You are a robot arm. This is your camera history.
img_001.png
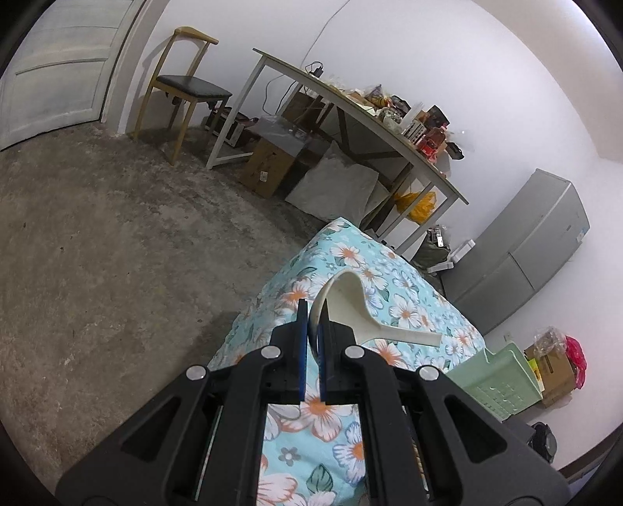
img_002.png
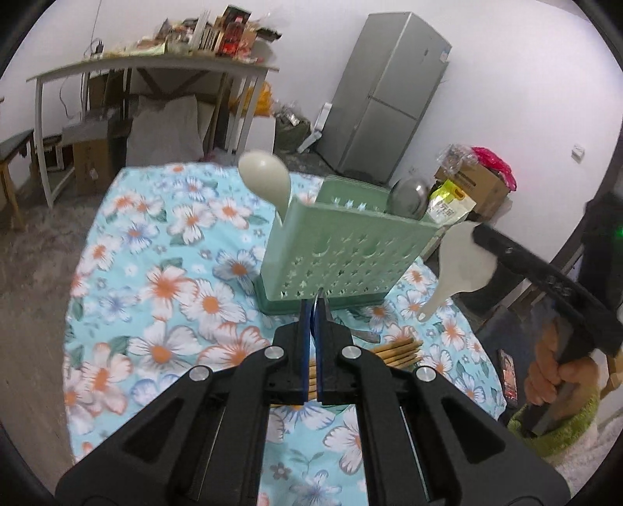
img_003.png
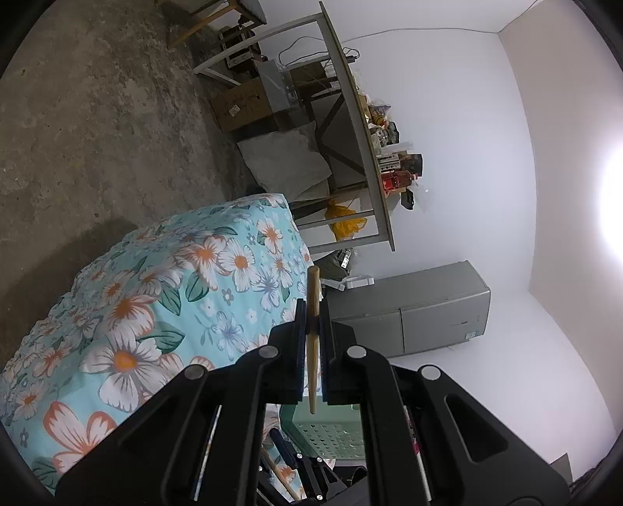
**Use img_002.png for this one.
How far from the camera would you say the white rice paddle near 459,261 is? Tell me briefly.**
Roughly 20.3cm.

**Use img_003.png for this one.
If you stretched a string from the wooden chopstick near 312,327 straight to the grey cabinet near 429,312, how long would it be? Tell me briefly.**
The distance is about 212.9cm.

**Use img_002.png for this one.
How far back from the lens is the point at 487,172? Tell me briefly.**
The camera is 116.9cm from the point at 487,172.

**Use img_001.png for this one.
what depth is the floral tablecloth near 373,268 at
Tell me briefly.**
42.1cm, roughly.

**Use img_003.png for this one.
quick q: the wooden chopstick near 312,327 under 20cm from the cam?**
Yes.

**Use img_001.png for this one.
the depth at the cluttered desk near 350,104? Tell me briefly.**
It's 86.9cm away.

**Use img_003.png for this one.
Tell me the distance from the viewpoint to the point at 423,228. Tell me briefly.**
Roughly 226.7cm.

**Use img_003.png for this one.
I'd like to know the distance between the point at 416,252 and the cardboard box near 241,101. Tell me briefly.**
Close to 213.5cm.

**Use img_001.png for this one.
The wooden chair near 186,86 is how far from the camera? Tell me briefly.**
I'd say 88.2cm.

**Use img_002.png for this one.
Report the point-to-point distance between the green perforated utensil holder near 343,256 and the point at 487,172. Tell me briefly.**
Best guess: 151.2cm.

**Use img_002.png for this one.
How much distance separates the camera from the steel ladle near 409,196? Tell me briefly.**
23.2cm from the camera.

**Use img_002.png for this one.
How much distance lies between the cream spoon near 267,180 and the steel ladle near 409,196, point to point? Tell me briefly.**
It comes to 14.4cm.

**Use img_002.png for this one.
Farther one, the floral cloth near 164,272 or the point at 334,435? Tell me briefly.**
The floral cloth near 164,272 is farther.

